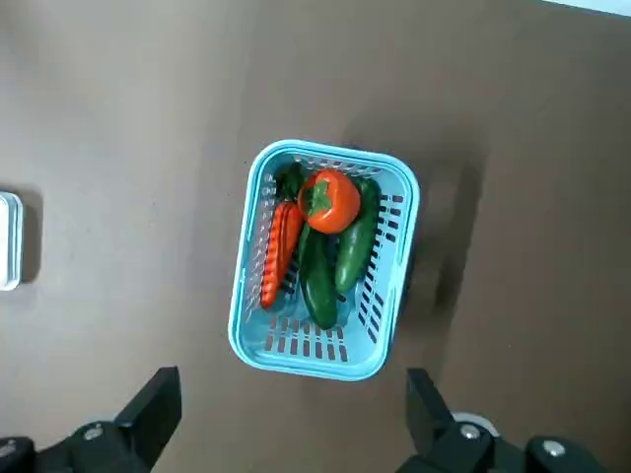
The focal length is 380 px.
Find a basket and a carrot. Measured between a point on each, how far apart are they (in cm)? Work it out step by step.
Basket: at (277, 339), depth ≈ 52.0 cm
Carrot: at (288, 217), depth ≈ 55.0 cm
Difference in the image plane ≈ 16.9 cm
Depth difference = 55.0 − 52.0 = 3.0 cm
Straight-line distance = √(difference in the image plane² + depth difference²) = √(16.9² + 3.0²) = 17.2 cm
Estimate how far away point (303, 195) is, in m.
0.537
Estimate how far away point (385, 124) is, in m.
0.578
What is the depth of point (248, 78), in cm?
56.2
